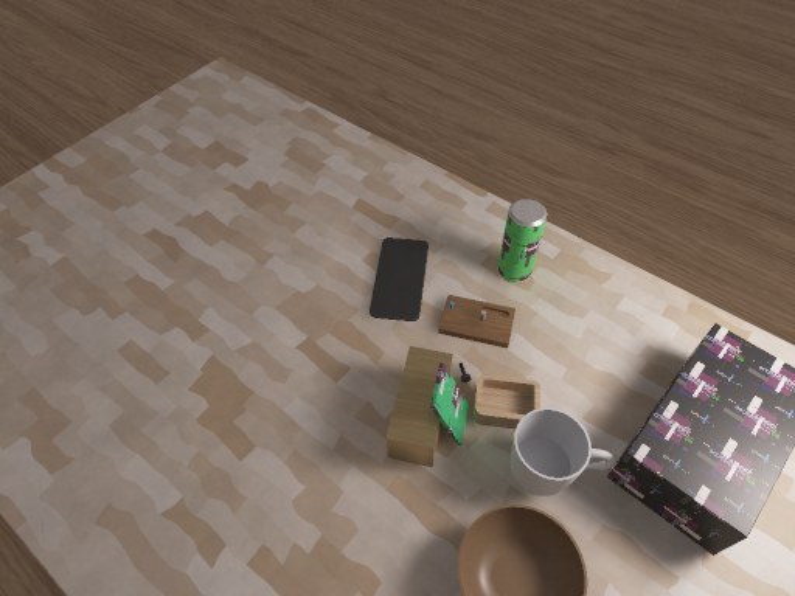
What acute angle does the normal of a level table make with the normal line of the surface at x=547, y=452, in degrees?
0
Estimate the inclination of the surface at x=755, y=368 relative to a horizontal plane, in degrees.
0
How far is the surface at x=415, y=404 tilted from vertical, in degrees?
90
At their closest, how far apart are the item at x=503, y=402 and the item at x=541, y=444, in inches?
0.3
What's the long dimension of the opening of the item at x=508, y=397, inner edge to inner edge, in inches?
2.7
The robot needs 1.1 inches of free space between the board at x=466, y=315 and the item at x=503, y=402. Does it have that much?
yes
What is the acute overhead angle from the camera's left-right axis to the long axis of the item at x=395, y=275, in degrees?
83
